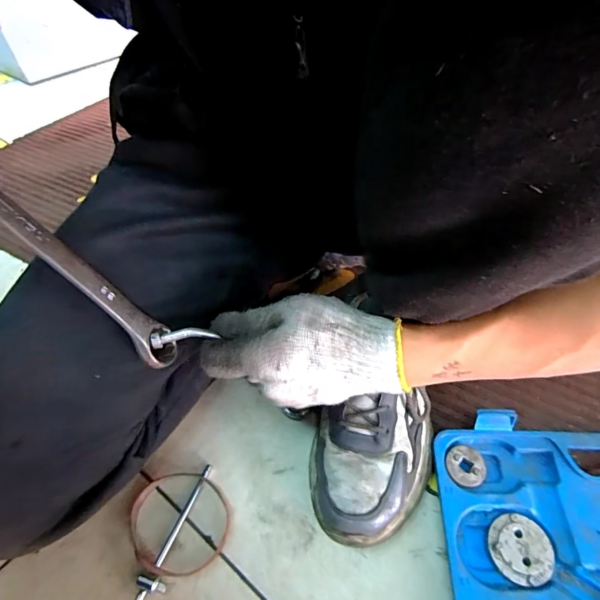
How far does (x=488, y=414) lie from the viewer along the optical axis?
0.351 m

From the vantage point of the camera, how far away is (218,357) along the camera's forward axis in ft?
0.907

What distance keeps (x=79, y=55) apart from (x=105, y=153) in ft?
1.483

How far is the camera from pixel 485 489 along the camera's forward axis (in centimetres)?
34.4

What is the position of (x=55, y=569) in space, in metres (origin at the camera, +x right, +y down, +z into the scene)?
(-0.200, 0.223, 0.333)

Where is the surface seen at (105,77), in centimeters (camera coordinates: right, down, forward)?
(-58.4, -66.9, 123.8)

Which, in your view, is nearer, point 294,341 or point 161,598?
point 294,341

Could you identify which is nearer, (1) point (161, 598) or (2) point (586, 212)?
(2) point (586, 212)

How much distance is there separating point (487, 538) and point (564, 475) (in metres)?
0.090

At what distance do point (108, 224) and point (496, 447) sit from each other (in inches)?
15.75

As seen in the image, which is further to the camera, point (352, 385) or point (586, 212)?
point (352, 385)

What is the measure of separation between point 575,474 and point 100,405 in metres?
0.397

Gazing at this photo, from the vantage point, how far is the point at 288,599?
0.310m

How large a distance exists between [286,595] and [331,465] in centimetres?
10.5

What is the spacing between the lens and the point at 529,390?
1.354 ft

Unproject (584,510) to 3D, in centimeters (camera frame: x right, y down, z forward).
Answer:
(24.1, 17.8, 31.5)

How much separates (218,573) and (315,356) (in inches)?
8.34

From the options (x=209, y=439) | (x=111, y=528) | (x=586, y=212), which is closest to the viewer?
(x=586, y=212)

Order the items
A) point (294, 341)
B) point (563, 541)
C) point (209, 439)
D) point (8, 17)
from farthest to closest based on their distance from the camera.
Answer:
point (8, 17) → point (209, 439) → point (563, 541) → point (294, 341)

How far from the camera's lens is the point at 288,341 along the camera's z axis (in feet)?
0.861

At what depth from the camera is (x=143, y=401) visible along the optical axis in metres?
0.310

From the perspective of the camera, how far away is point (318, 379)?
268mm

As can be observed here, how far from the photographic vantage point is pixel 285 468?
0.382 metres
